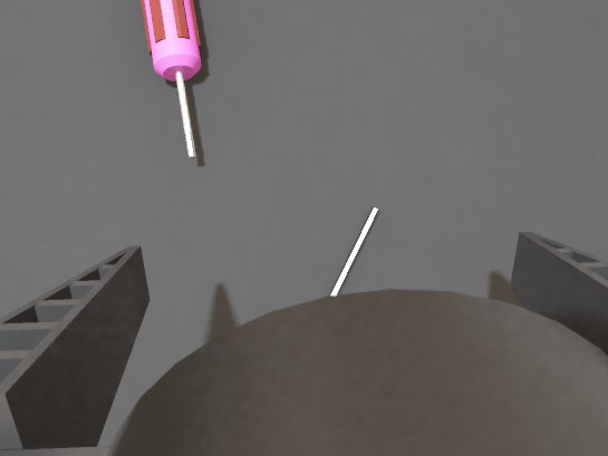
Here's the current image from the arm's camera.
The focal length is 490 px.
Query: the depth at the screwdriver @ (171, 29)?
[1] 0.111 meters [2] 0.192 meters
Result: 2
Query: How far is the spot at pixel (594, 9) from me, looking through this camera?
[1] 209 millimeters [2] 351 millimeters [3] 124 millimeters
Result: 1
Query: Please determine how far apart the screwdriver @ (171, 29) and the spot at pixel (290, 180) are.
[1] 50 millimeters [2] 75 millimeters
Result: 2
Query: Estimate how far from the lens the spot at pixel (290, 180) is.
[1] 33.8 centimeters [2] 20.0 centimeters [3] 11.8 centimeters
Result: 2
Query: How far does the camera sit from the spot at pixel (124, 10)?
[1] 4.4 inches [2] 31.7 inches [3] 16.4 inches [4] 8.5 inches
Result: 4
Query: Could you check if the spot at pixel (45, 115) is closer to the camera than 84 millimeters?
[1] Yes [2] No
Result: 2
